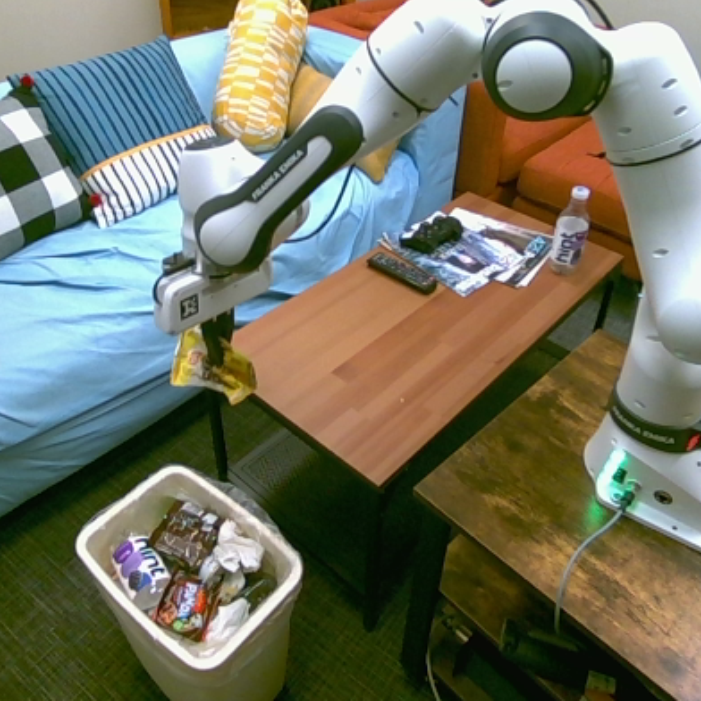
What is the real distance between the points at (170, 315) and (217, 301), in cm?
8.2
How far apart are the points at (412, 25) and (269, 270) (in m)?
0.464
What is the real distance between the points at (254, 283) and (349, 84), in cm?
38.9
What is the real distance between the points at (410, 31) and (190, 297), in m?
0.465
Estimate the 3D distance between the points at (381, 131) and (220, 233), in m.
0.220
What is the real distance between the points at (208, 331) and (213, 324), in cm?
2.0
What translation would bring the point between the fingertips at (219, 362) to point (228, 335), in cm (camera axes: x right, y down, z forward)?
1.7, -4.3, -2.2
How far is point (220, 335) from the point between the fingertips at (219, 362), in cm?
5.7
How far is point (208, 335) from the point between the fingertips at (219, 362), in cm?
5.8
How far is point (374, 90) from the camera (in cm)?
77.5
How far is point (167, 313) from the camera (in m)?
0.957
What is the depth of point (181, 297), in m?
0.963
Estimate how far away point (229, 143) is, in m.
0.922
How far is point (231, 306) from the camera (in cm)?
105.7
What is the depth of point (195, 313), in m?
0.994
